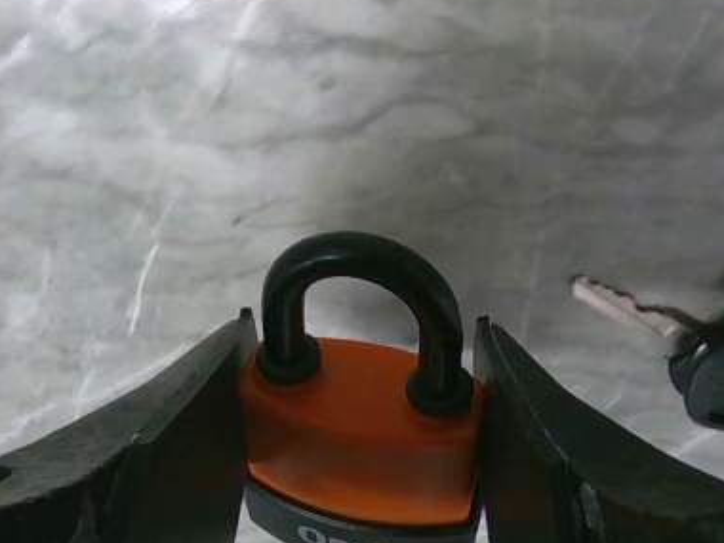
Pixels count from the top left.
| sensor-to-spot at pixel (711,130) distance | 13.8cm |
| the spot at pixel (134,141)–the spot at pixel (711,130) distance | 11.4cm |
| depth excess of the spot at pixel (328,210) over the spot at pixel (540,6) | 3.2cm |
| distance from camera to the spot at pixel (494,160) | 14.8cm |
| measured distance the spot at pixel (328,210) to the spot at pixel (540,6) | 6.0cm |
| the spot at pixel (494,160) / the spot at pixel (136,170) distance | 7.5cm |
